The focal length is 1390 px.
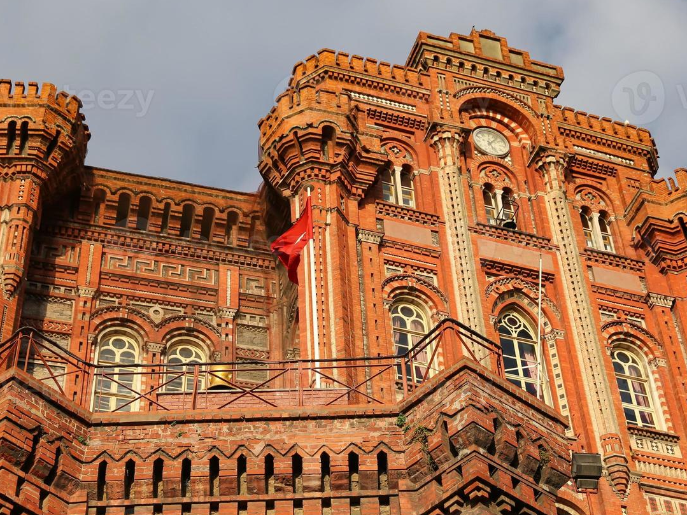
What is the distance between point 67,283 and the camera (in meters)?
31.2

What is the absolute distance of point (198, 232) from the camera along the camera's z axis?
33.4 metres

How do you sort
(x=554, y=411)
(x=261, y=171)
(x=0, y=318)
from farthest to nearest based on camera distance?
(x=261, y=171) → (x=0, y=318) → (x=554, y=411)

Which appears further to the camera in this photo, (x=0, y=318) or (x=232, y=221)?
(x=232, y=221)

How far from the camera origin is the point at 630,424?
29.9 metres

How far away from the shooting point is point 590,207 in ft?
116

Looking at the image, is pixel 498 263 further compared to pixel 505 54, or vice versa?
pixel 505 54

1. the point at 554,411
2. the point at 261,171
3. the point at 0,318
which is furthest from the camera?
the point at 261,171

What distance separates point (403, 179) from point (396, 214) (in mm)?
1934

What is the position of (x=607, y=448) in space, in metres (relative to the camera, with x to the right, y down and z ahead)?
(5.46, 3.95, 28.84)

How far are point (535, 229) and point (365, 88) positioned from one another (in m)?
5.57

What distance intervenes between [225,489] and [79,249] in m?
13.1

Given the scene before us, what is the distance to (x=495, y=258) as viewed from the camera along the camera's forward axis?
32.2 metres

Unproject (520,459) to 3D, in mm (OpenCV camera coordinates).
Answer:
(2607, 2973, 20518)

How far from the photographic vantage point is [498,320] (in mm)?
31103

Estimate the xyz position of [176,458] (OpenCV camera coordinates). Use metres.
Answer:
(-2.44, 2.92, 20.32)

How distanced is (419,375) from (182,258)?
6.77 m

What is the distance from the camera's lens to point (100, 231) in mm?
32379

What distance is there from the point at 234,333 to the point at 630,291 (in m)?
9.45

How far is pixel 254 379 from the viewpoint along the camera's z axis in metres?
30.8

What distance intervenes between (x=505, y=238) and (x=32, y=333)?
38.6ft

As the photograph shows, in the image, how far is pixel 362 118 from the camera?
34390 millimetres
